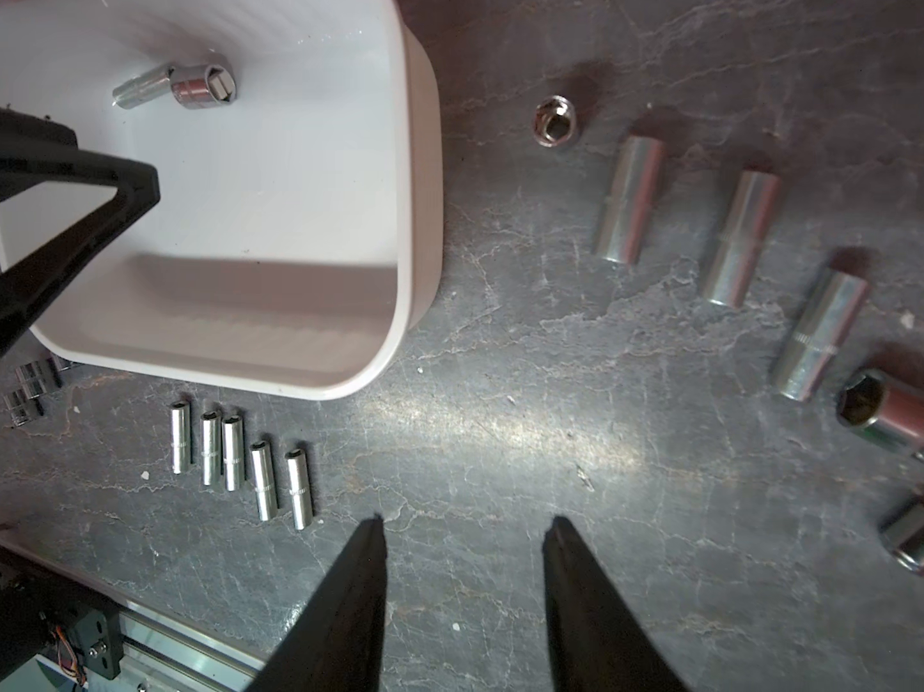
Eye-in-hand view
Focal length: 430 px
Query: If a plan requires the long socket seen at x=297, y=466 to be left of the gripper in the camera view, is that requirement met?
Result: yes
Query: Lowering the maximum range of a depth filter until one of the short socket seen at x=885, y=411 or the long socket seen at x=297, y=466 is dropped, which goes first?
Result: the long socket
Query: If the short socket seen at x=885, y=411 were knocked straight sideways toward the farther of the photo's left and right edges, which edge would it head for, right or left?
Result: left
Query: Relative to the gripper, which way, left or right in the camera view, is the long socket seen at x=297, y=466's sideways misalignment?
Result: left
